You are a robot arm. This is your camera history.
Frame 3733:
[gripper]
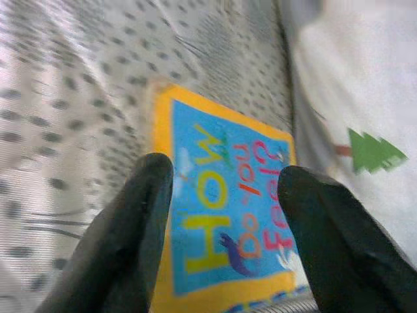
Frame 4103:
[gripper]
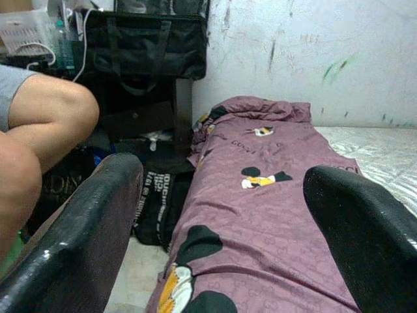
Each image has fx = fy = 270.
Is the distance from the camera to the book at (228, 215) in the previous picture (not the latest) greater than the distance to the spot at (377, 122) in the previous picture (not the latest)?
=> no
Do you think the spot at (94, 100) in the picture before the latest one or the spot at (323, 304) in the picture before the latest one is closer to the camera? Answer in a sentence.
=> Comparing the spot at (94, 100) in the picture before the latest one with the spot at (323, 304) in the picture before the latest one, the nearer to the camera is the spot at (323, 304) in the picture before the latest one.
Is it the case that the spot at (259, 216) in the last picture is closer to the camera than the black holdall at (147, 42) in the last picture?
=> yes
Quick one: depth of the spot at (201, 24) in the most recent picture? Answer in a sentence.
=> The camera depth at the spot at (201, 24) in the most recent picture is 37.2 in.
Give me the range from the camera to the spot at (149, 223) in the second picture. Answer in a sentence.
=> The camera's distance to the spot at (149, 223) in the second picture comes out to 40.9 in.
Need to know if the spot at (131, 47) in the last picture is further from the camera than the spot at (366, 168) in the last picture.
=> yes
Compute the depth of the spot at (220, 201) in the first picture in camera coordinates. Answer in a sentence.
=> Measured from the camera, the spot at (220, 201) in the first picture is 7.3 in away.
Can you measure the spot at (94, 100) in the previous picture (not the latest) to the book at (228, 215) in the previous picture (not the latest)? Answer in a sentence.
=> The book at (228, 215) in the previous picture (not the latest) lies at a distance from the spot at (94, 100) in the previous picture (not the latest) of about 4.5 in.
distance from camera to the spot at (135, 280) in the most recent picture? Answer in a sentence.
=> The spot at (135, 280) in the most recent picture sits 35.0 in from the camera.
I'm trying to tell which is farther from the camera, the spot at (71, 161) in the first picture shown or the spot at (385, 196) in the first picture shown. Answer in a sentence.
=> Between the spot at (71, 161) in the first picture shown and the spot at (385, 196) in the first picture shown, the object deeper in the scene is the spot at (385, 196) in the first picture shown.
